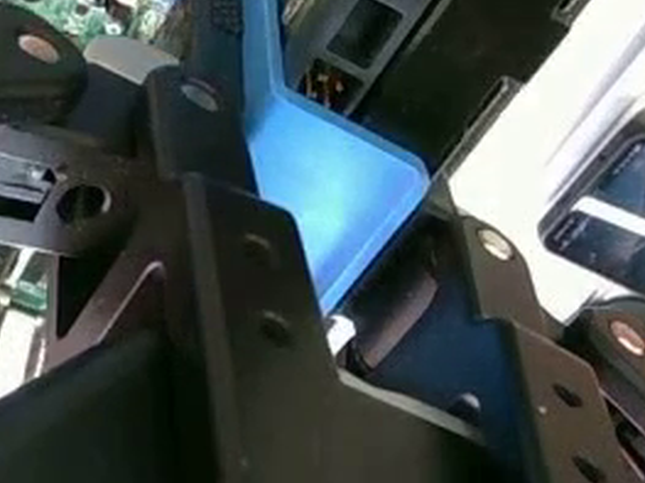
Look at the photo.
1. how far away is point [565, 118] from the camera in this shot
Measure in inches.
18.6 inches
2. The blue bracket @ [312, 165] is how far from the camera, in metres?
0.125 metres
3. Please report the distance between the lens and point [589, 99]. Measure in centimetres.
46.8 centimetres
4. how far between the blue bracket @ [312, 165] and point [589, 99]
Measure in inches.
14.6 inches
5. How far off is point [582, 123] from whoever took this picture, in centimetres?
47.6 centimetres
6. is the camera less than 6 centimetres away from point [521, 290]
no
